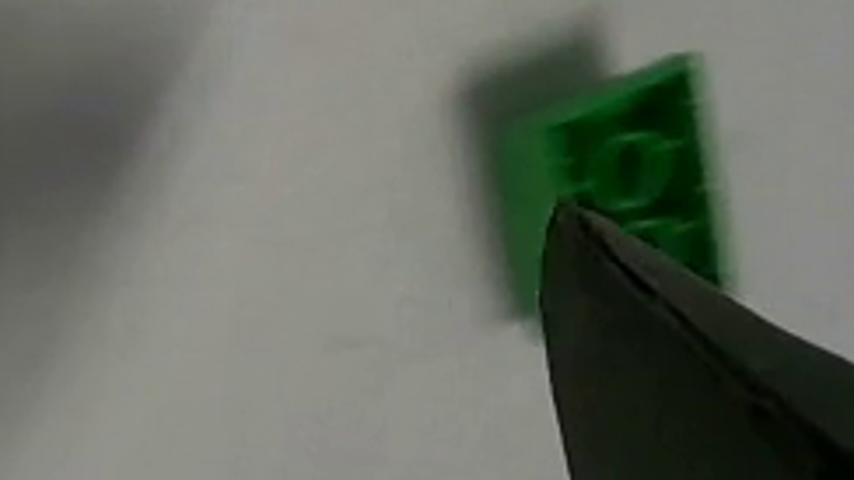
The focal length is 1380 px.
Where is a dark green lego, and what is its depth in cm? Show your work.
Location: (621, 152)
Edge pixels: (502, 195), (710, 170)
Span in the image = √((710 - 502)² + (195 - 170)²) = 209 px
Actual span ≈ 3.6 cm
Depth = focal length × actual span / span in the image = 1380 × 3.6 / 209 = 23.8 cm
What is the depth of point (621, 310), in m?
0.121
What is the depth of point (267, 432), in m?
0.237
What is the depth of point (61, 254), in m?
0.216
